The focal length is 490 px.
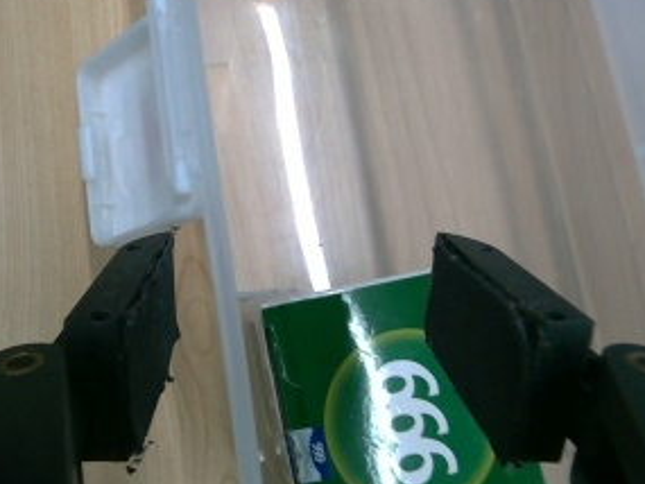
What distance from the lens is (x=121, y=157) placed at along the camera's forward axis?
16.3 cm

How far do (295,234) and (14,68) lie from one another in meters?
0.156

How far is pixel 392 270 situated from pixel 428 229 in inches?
1.11

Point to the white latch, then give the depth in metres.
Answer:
(134, 154), 0.158 metres

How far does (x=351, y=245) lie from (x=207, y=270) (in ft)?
0.229

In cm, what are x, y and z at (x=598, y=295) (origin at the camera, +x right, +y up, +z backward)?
(13.8, -2.7, -26.6)

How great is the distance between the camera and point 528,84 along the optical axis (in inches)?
10.94

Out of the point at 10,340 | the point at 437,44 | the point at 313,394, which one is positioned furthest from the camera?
the point at 437,44

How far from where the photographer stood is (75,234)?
0.212 metres

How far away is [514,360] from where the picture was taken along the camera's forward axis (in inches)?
3.05

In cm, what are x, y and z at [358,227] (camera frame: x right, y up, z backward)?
(1.7, 0.7, -24.2)

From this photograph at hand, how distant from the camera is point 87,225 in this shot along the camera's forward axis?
214 millimetres

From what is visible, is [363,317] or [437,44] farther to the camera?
[437,44]

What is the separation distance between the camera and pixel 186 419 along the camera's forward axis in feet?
0.690

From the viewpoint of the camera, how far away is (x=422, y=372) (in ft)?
0.503

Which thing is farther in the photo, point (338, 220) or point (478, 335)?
point (338, 220)

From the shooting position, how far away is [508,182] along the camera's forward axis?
0.869 ft

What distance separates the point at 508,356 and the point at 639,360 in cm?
1.6

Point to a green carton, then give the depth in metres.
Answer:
(399, 417), 0.150 metres
